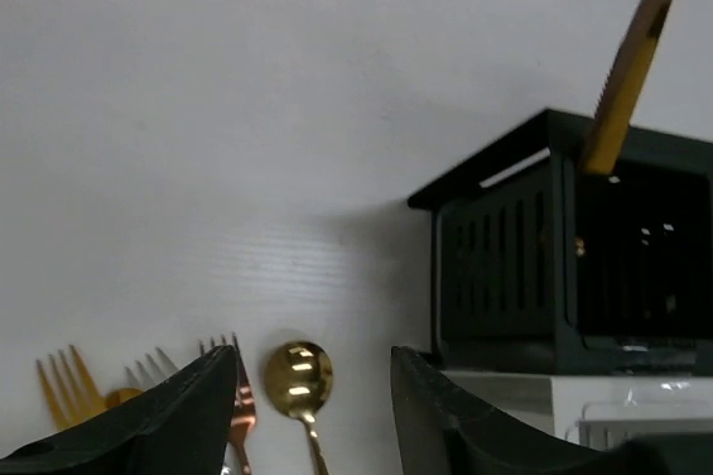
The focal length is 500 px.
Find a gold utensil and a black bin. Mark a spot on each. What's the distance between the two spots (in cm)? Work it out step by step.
Gold utensil: pixel (635, 54), depth ≈ 15.8 cm
Black bin: pixel (568, 273), depth ≈ 18.9 cm
Difference across the image ≈ 6.9 cm
Depth difference = 18.9 - 15.8 = 3.1 cm
Straight-line distance = √(difference across the image² + depth difference²) = √(6.9² + 3.1²) = 7.6 cm
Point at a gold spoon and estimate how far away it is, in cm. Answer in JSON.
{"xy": [298, 374], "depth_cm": 26.5}
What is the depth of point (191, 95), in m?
0.282
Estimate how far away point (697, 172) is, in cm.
21.4
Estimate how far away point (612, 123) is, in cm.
17.8
